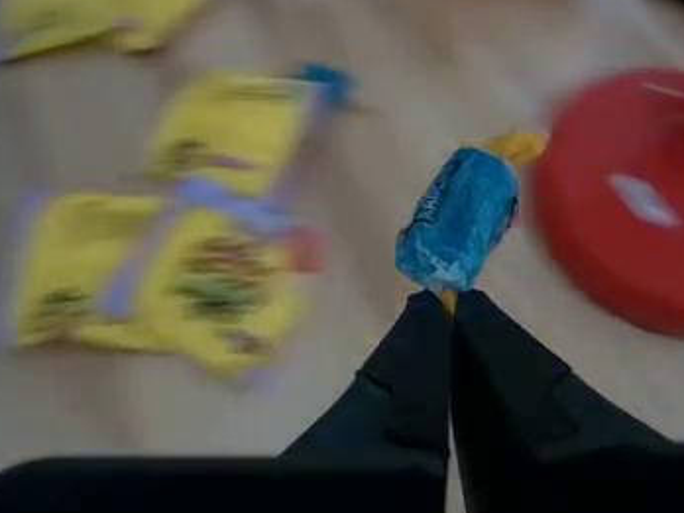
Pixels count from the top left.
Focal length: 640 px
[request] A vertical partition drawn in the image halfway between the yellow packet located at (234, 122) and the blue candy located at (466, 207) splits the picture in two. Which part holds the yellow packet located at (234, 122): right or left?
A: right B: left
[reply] B
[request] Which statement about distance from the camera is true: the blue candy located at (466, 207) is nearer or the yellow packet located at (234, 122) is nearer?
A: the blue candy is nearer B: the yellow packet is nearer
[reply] A
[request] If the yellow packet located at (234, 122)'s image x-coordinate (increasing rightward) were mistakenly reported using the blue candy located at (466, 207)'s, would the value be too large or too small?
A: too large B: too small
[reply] A
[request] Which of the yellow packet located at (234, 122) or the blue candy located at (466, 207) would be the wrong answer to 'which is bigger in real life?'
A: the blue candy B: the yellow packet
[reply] A
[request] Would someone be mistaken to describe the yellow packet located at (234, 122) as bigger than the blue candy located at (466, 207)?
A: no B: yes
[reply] A
